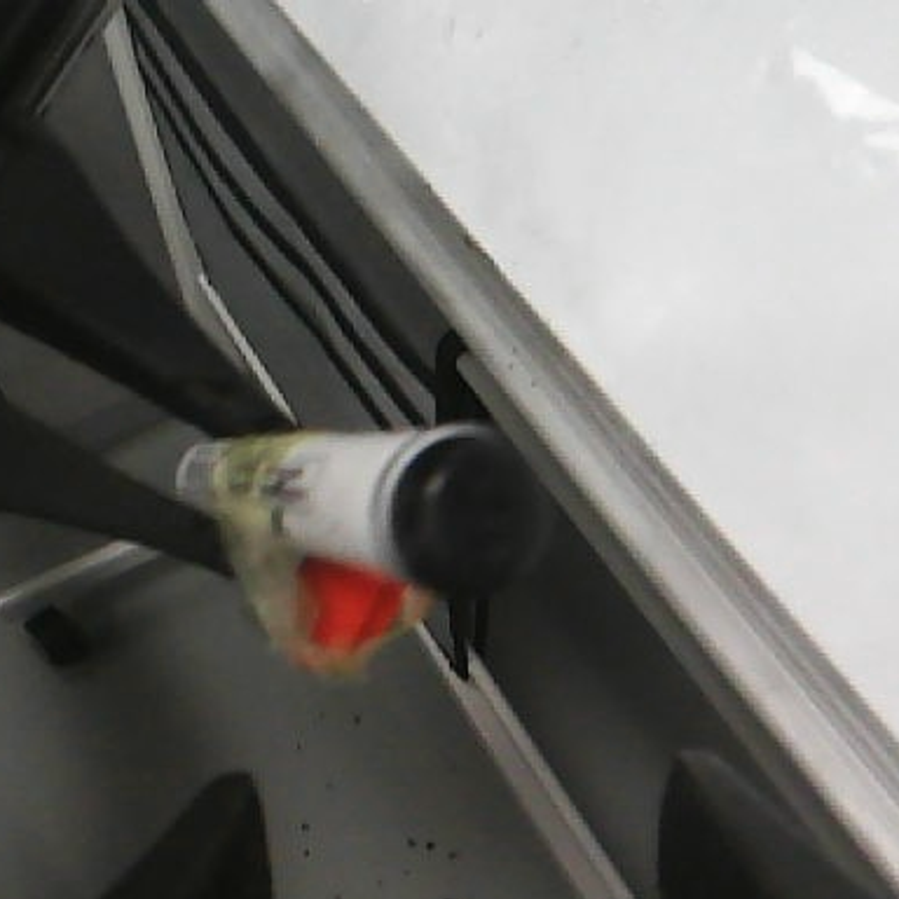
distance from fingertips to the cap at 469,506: 1.5 in
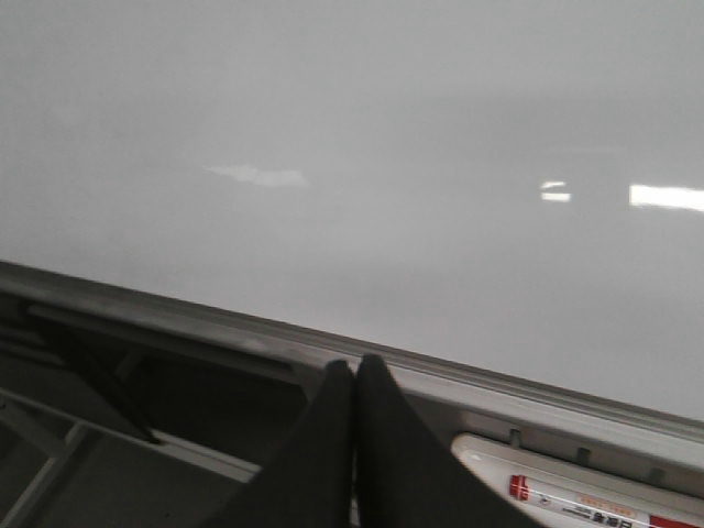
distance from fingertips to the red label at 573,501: 11.4 in
